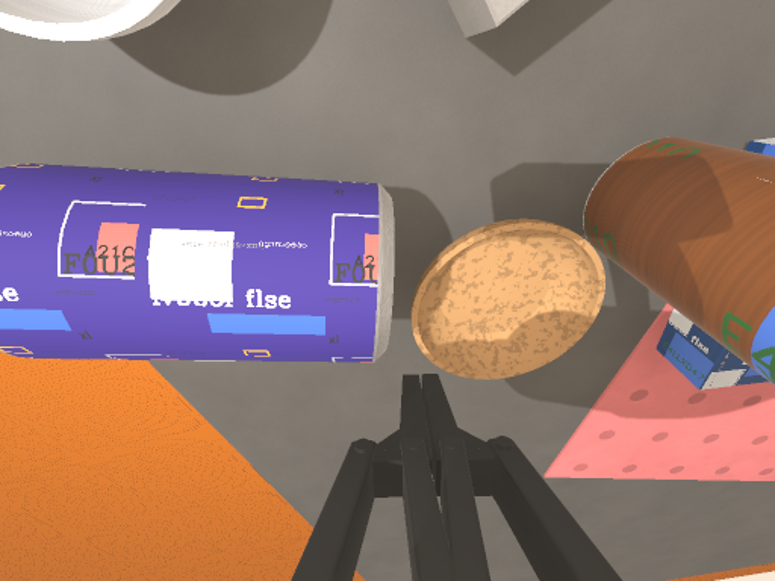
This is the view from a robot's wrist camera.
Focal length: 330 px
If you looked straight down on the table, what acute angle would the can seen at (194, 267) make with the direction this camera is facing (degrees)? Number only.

81

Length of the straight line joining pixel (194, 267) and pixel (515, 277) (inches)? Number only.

5.4

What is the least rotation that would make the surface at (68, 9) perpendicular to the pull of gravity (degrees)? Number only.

69

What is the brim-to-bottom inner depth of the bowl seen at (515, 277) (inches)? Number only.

0.7

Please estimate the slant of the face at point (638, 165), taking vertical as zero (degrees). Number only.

0

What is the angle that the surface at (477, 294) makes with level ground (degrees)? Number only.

0

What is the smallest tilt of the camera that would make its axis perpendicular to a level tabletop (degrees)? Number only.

33

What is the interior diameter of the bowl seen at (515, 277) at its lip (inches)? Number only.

3.2

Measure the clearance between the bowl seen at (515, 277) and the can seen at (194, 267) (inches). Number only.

0.5

